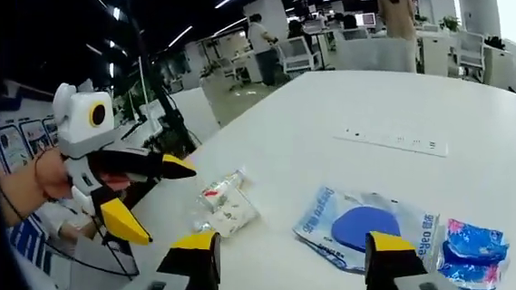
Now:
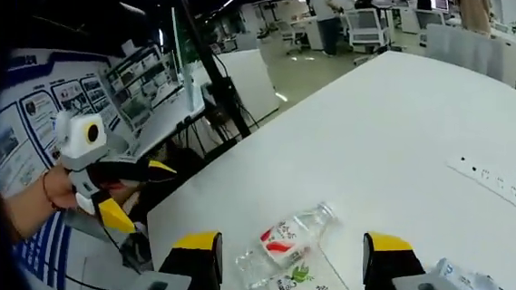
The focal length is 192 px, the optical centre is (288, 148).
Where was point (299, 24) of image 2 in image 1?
[240, 59]
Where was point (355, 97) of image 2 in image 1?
[270, 111]
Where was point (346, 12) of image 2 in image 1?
[280, 42]
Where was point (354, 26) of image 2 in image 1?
[287, 55]
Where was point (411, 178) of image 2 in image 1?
[302, 149]
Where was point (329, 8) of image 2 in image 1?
[265, 41]
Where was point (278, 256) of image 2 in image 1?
[212, 198]
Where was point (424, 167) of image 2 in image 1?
[313, 141]
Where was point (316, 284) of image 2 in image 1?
[231, 203]
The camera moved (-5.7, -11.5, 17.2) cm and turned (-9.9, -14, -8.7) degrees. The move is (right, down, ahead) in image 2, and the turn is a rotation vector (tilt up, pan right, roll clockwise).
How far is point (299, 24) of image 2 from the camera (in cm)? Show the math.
Same point in image 1: (240, 59)
Lens distortion: too large to triangulate
Depth ≈ 384.3 cm
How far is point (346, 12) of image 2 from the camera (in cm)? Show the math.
Same point in image 1: (280, 42)
Lens distortion: too large to triangulate
Depth ≈ 208.7 cm
